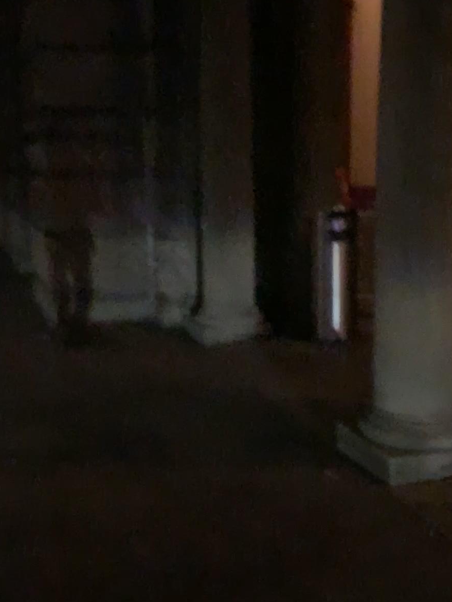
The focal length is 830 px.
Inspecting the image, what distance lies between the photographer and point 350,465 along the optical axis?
3.81 metres

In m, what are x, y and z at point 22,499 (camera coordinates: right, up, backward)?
(-0.85, -0.84, -3.54)

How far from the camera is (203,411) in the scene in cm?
467

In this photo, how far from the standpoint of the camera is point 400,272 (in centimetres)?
365

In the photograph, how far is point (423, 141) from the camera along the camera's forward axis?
11.6ft

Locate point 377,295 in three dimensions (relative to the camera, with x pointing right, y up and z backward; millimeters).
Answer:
(689, 25, -3724)

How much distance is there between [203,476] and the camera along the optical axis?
12.3 feet

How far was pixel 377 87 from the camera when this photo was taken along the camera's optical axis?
3556 mm

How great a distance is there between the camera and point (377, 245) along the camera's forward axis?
3692 mm

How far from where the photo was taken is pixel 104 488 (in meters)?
3.65

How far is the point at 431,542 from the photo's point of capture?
3.03 meters
